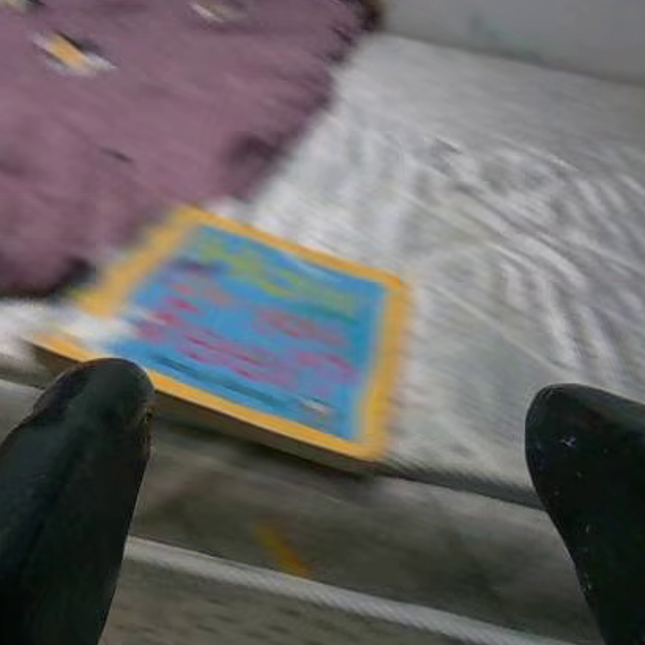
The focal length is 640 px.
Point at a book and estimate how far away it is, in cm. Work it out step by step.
Location: (251, 328)
Edges: (98, 276), (398, 378)
Apparent size = √((398 − 98)² + (378 − 276)²) = 317 px
True size ≈ 16.5 cm
Depth = focal length × true size ÷ apparent size = 640 × 16.5 ÷ 317 = 33.3 cm
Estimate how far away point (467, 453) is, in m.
0.302
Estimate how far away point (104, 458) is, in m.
0.077
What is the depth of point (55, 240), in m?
0.352
